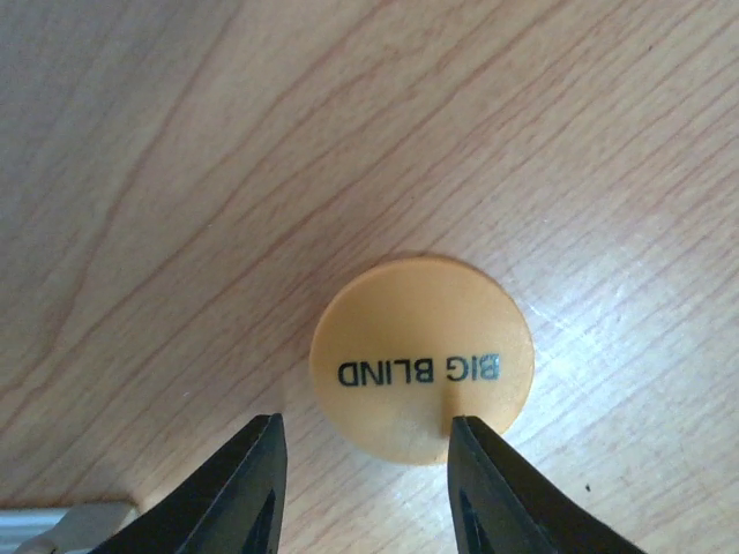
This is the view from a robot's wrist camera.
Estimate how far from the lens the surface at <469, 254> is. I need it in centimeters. 9.5 cm
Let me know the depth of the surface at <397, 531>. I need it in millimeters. 113 mm
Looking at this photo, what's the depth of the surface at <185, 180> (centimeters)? 9.2 cm
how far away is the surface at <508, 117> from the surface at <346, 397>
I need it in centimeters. 6.7 cm
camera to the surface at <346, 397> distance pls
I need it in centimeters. 9.9 cm
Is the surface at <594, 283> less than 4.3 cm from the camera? nope
